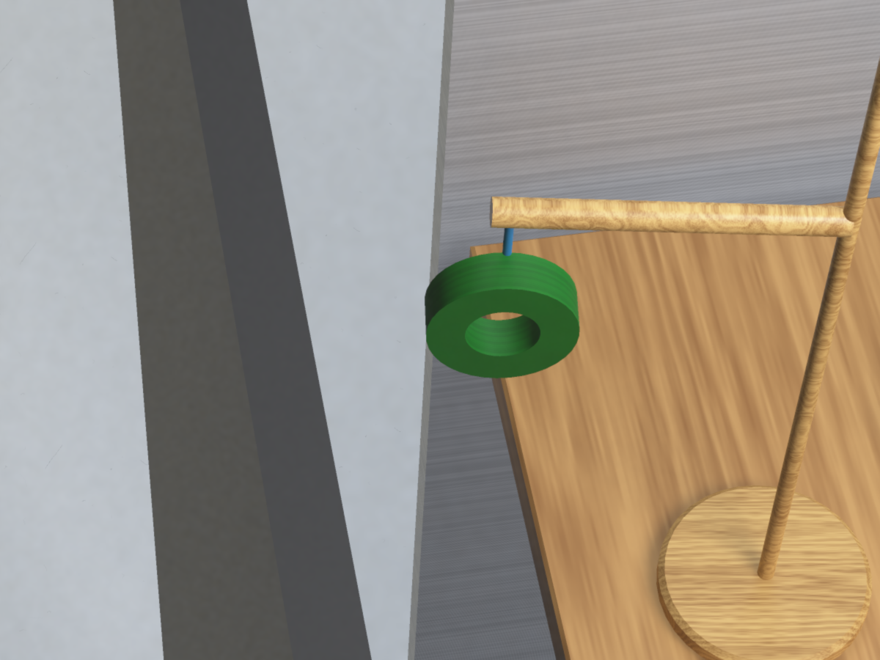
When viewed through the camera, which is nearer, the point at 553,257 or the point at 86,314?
the point at 553,257

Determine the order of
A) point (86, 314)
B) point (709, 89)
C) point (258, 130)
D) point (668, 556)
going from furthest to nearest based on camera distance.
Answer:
point (86, 314), point (709, 89), point (668, 556), point (258, 130)

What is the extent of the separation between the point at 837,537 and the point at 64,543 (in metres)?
1.058

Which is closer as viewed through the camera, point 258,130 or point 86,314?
point 258,130

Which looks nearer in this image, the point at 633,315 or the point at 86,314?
the point at 633,315

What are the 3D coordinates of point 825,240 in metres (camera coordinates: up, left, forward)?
(0.048, -0.207, 1.615)

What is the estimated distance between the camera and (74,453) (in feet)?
8.106

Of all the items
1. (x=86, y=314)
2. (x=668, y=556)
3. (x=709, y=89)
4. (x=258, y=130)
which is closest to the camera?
(x=258, y=130)

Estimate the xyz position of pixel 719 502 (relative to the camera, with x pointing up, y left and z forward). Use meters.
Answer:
(-0.086, -0.139, 1.499)

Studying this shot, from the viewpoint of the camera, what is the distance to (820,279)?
5.248ft

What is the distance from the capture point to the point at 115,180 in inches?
103.81

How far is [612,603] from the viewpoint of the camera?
1.480 m

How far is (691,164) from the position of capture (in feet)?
5.353

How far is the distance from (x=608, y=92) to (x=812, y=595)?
0.288m

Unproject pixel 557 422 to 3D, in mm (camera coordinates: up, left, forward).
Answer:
(-47, -60, 1541)

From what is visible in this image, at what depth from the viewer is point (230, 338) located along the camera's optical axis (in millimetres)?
868

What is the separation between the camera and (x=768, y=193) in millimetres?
1666

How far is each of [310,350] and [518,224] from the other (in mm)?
406

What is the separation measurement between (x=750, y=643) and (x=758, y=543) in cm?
5.7

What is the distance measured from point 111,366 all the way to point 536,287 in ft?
4.300

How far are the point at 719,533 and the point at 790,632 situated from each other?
0.064 m

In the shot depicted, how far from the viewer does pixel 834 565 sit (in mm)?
1480

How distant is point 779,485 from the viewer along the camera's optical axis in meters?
1.410
